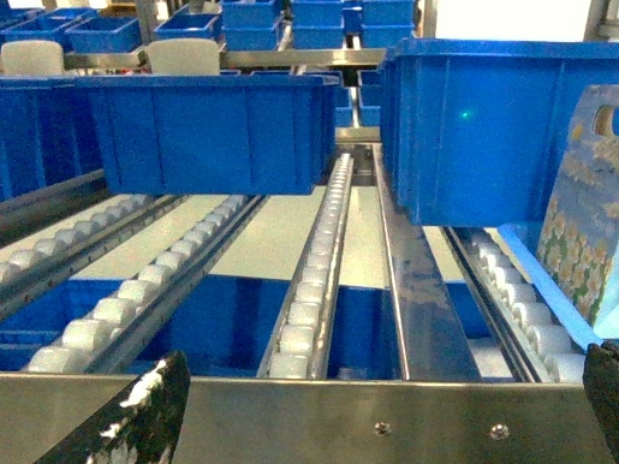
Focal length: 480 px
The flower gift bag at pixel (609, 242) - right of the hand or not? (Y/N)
Y.
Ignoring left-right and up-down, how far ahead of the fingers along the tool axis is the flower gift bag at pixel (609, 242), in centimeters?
17.9 centimeters.
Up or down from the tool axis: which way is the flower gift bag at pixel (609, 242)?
Down.
